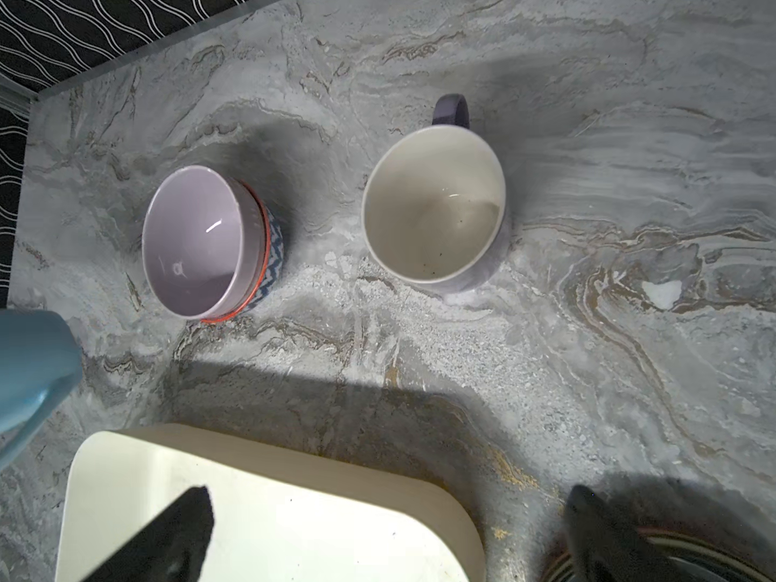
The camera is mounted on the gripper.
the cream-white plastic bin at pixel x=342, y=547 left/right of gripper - left
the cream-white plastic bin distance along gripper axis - 0.119m
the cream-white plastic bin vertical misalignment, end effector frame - down by 0.215m
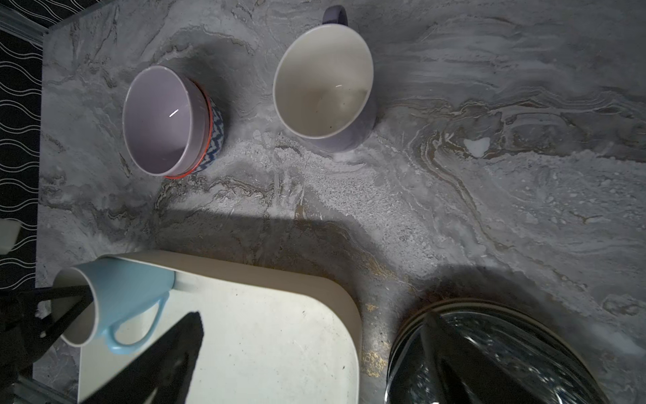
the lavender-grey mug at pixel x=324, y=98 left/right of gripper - right
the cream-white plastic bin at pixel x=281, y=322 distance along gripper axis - 0.124m
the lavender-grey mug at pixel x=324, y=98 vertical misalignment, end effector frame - up by 0.063m
